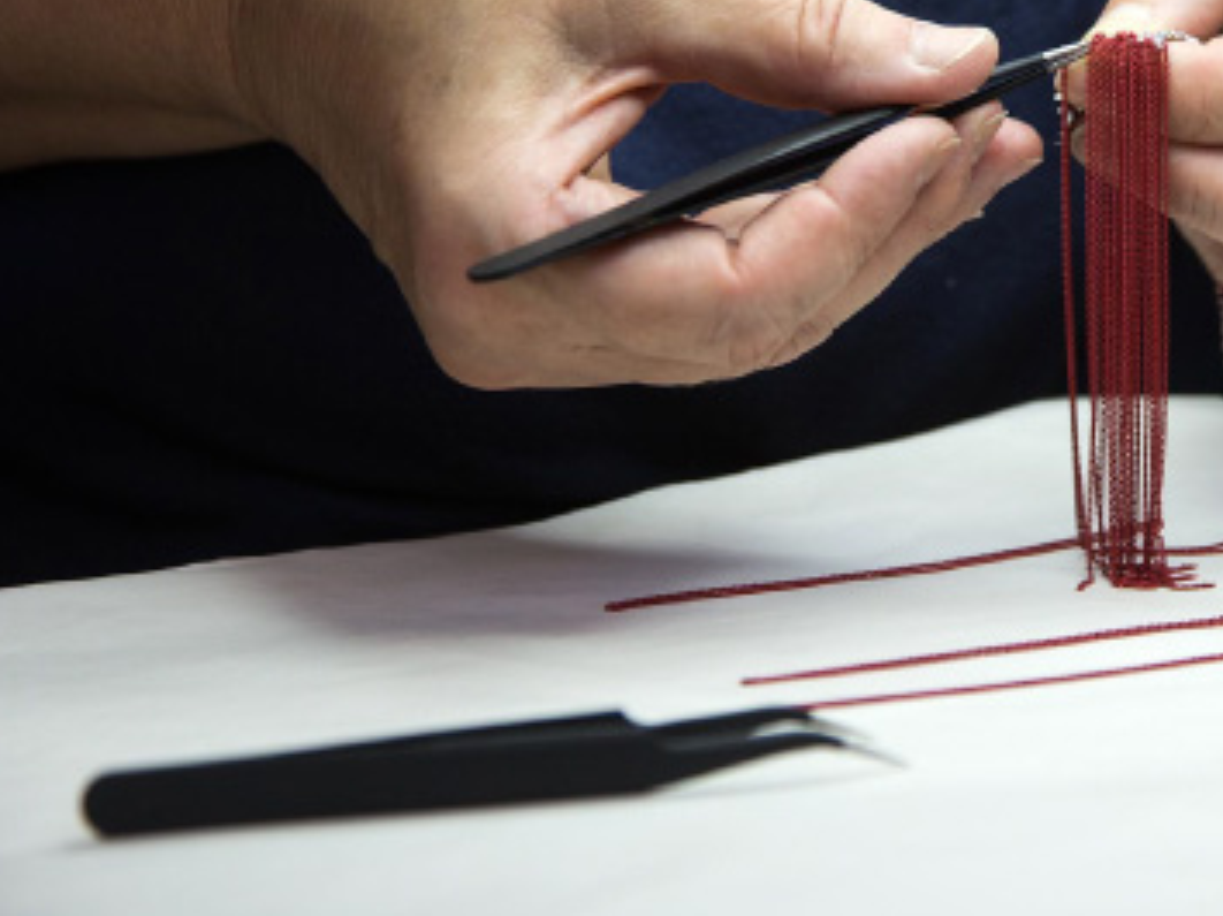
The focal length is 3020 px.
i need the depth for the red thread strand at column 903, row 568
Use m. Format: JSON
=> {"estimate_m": 0.472}
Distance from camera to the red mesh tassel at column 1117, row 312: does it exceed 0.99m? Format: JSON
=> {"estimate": false}
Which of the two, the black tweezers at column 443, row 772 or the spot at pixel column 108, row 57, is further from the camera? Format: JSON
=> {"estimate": "spot at pixel column 108, row 57"}
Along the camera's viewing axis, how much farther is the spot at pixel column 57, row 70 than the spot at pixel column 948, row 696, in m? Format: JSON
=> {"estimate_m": 0.066}
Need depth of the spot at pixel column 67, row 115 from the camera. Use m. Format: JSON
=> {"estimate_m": 0.488}
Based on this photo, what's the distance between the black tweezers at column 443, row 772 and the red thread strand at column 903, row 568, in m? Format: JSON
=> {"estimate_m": 0.107}
